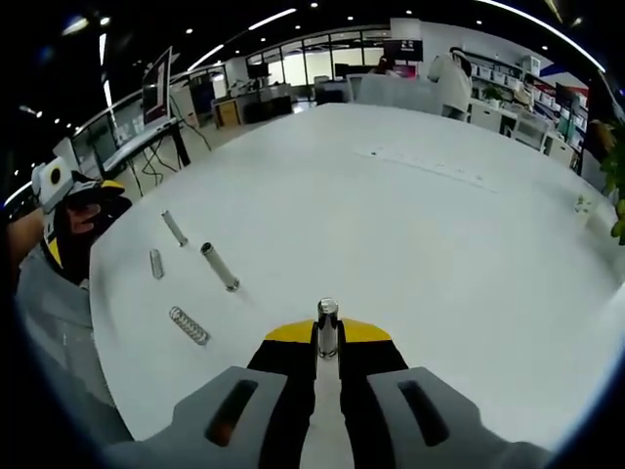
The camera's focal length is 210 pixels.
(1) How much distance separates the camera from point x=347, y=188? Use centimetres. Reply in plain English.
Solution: The depth is 30.2 centimeters.
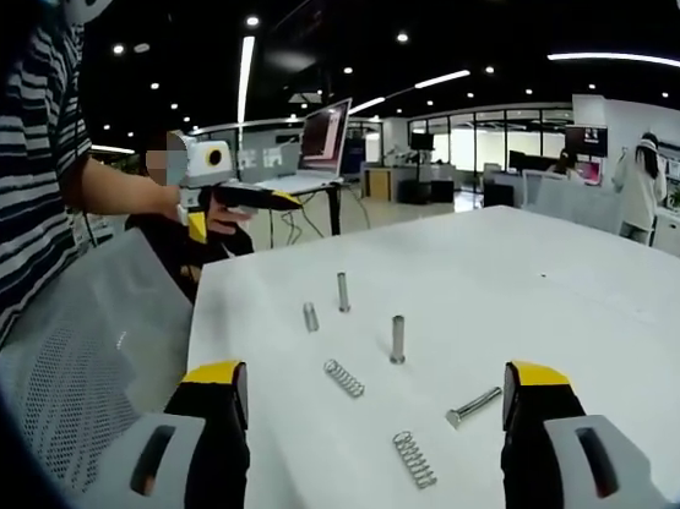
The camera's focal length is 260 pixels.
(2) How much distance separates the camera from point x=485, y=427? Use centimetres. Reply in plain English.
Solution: The depth is 15.8 centimeters.
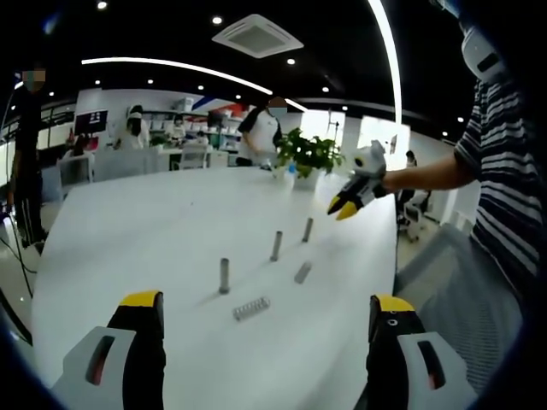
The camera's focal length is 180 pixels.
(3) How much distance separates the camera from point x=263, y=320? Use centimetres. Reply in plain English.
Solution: The depth is 20.5 centimeters.
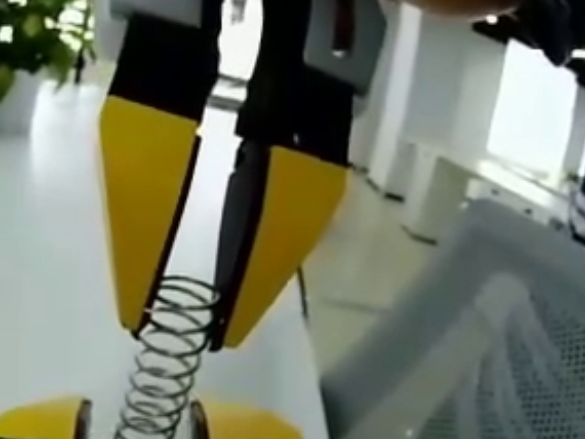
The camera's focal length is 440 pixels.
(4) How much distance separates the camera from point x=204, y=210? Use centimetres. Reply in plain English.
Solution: The depth is 56.4 centimeters.
